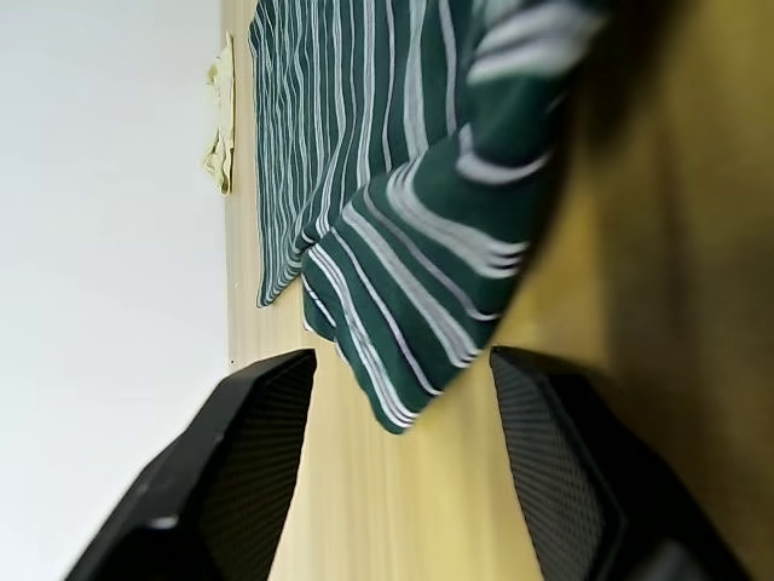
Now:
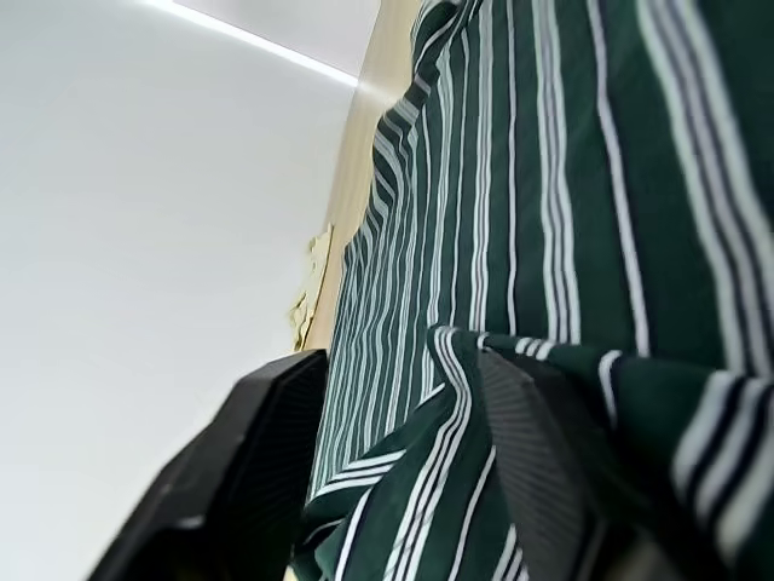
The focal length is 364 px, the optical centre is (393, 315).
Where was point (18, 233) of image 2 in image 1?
out of view
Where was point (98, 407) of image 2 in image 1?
[32, 257]
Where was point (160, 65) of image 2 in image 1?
out of view
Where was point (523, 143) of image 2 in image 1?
out of view
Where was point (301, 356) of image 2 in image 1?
on the gripper
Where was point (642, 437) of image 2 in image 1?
on the gripper
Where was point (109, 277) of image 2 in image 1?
out of view
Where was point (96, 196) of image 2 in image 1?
out of view
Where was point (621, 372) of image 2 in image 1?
on the gripper
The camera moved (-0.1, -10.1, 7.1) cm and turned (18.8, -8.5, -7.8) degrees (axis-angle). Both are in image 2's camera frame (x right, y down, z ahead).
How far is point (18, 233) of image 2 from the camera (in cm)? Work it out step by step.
In image 1: out of view, so can't triangulate
Depth by eye ≈ 57.8 cm
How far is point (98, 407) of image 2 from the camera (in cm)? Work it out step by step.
In image 1: (32, 257)
Lens distortion: small
Corrected for the turn = (32, 257) rotated by (-18.8, 8.5, 7.8) degrees = (132, 338)
Parallax in y = 338 - 407 = -69 px
Pixels from centre = 338 - 315 = 23 px
Depth = (focal length · move down - pixels from centre · move ahead) / parallax = (364 · (-10.1) - 23 · 7.1) / (-69) = (-3676.4 - 163.3) / (-69) = -3839.7 / (-69) = 55.6 cm
